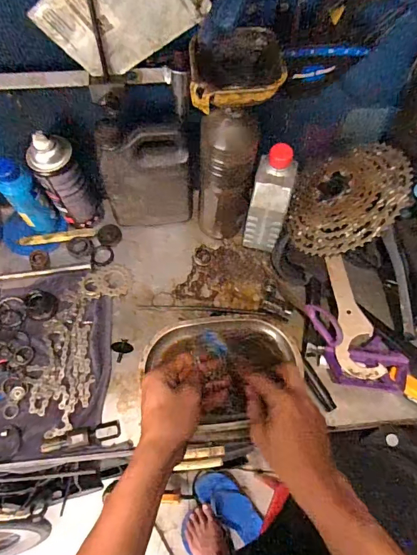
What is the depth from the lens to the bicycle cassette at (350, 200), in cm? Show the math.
Edge pixels: (290, 200), (411, 199)
Real size across the view ≈ 18.2 cm
Apparent size = √((411 − 290)² + (200 − 199)²) = 121 px
Focal length ≈ 410 px
Depth = focal length × real size ÷ apparent size = 410 × 18.2 ÷ 121 = 61.7 cm
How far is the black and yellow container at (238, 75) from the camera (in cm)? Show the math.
Edge pixels: (190, 69), (287, 69)
Real size across the view ≈ 10.3 cm
Apparent size = 287 − 190 = 97 px
Depth = focal length × real size ÷ apparent size = 410 × 10.3 ÷ 97 = 43.5 cm
